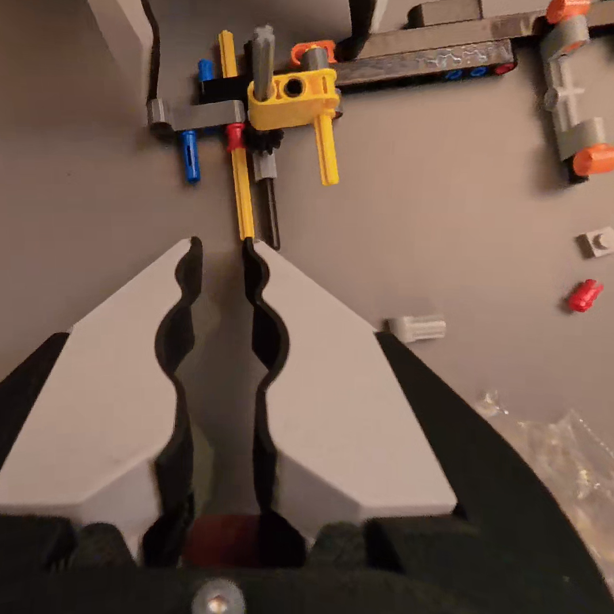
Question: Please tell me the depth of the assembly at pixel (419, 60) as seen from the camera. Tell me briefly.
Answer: 6.2 inches from the camera.

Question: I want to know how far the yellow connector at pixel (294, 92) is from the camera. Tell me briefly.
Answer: 4.9 inches from the camera.

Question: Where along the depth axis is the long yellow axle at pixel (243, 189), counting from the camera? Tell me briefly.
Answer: Depth: 6.0 inches.

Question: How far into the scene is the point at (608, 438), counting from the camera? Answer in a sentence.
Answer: It's 6.5 inches away.

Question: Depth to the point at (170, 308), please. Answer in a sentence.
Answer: It's about 3.8 inches away.

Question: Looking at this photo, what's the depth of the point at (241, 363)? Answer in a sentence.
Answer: The camera is 6.0 inches from the point at (241, 363).

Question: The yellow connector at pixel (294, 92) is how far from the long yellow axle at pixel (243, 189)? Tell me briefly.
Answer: Best guess: 1.5 inches.

